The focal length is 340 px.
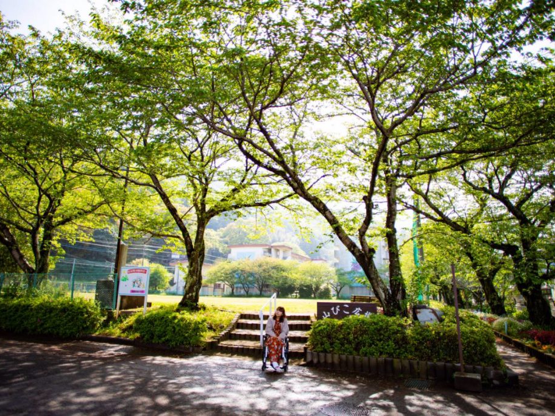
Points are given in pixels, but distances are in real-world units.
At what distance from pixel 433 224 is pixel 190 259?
32.7 ft

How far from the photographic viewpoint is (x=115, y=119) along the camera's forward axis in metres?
9.82

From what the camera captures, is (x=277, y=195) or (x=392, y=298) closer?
(x=392, y=298)

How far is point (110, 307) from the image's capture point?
13367mm

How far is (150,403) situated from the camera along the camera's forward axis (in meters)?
5.65

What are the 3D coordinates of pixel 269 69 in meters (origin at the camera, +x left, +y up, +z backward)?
(0.22, 3.88, -9.52)

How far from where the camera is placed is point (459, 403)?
19.6 ft

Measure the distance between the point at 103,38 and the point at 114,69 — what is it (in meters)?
2.95

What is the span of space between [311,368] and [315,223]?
304 inches

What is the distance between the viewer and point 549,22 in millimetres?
6926

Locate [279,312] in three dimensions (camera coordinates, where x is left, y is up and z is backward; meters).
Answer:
(-0.05, -2.58, -8.37)

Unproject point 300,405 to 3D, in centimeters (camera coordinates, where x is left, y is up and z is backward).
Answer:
(-39, -334, -574)

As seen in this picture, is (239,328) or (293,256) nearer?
(239,328)

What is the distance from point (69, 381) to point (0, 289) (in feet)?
39.7

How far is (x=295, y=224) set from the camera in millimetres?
14827

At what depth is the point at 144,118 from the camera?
8.96m

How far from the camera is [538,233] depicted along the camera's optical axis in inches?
494

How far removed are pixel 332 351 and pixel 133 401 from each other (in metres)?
4.70

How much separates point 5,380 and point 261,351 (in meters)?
5.82

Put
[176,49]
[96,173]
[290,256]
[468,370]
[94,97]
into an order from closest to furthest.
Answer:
[468,370] → [176,49] → [94,97] → [96,173] → [290,256]

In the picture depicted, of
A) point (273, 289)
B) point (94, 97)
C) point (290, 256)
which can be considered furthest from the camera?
point (290, 256)

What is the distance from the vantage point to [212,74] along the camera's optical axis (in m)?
9.28

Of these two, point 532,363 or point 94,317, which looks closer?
point 532,363
